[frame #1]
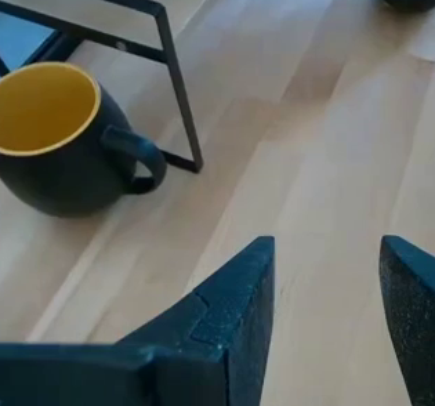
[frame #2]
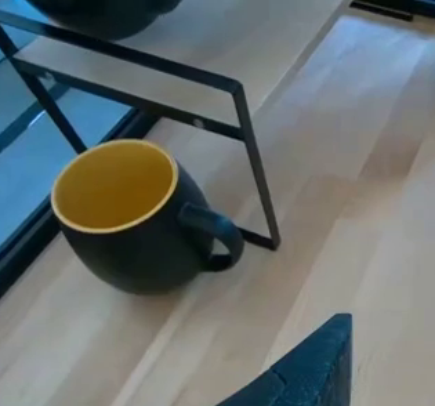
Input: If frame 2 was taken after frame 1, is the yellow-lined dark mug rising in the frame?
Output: no
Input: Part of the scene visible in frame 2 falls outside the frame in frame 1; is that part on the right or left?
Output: left
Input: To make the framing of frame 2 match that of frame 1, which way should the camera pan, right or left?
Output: right
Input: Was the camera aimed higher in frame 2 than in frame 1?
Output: yes
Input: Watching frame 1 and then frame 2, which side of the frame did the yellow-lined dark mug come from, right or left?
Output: left
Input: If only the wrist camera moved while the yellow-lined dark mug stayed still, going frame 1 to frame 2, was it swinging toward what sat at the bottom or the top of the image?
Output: the top
